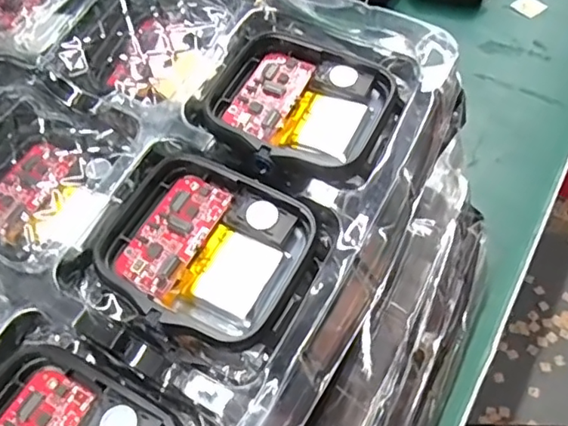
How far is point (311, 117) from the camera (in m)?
0.141
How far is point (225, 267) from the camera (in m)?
0.123
